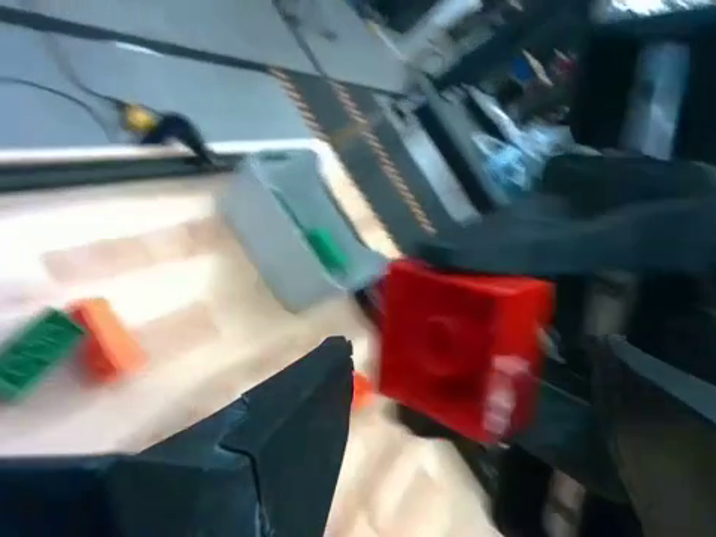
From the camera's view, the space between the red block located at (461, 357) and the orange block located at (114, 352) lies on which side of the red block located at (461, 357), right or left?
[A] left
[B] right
A

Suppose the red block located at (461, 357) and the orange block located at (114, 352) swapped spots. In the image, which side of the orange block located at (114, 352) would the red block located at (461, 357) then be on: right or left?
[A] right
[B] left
B

